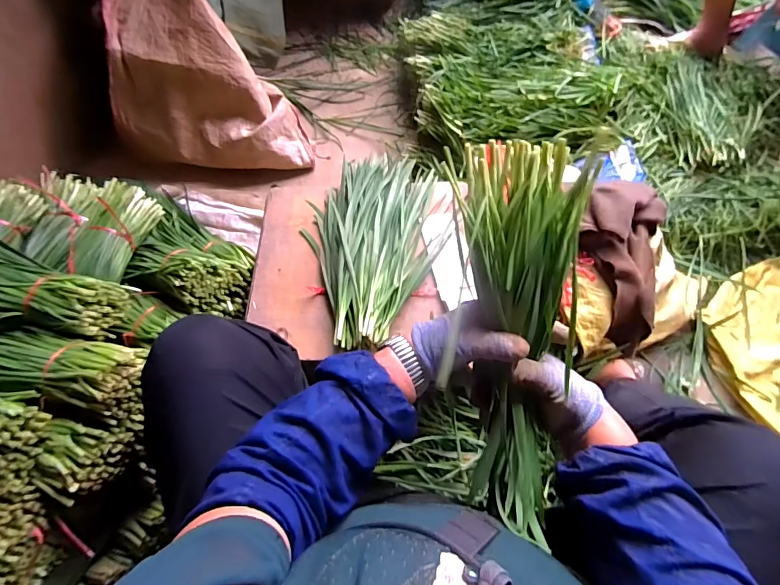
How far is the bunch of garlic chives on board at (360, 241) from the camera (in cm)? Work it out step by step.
Edges: (369, 157), (356, 350)
Physical span: about 34.7 cm
Span in the image = sqrt((369 - 356)^2 + (350 - 157)^2) = 193 px
Focal length: about 410 px
Distance from the camera = focal length * physical span / span in the image = 410 * 34.7 / 193 = 73.7 cm
